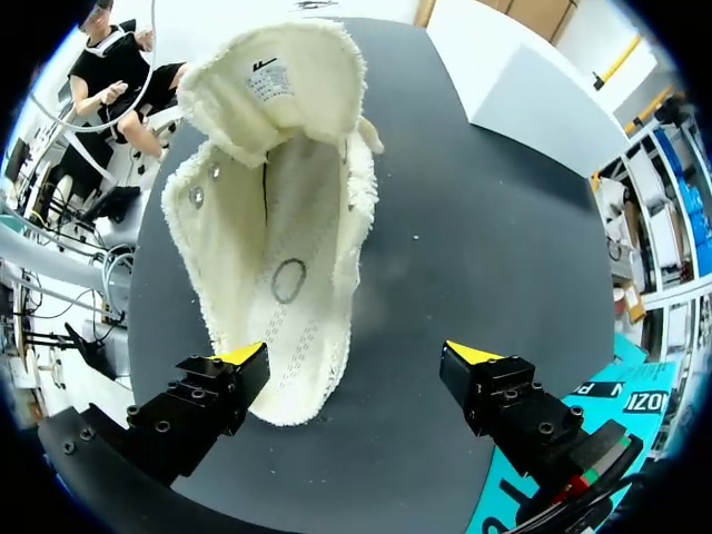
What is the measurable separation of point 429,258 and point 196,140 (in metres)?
0.280

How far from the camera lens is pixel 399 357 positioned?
167 millimetres

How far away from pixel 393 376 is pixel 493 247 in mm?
148

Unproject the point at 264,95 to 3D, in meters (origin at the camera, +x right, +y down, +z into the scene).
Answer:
(-0.052, -0.096, 0.101)

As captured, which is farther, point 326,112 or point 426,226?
point 426,226

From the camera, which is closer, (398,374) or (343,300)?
(343,300)

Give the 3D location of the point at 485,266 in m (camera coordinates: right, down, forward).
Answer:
(0.118, 0.003, 0.191)

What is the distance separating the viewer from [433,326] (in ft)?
0.574

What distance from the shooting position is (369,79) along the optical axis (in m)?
0.240

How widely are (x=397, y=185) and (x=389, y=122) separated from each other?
84mm

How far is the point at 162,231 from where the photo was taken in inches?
6.69

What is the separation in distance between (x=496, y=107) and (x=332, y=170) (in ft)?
0.723

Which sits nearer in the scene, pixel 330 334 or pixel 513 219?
pixel 330 334

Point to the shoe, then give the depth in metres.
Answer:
[277,223], 0.173 metres

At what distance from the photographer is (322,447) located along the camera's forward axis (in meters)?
0.144

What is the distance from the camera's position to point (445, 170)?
211mm

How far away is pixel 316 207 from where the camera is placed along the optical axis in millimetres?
178

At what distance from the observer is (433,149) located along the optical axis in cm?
21.7
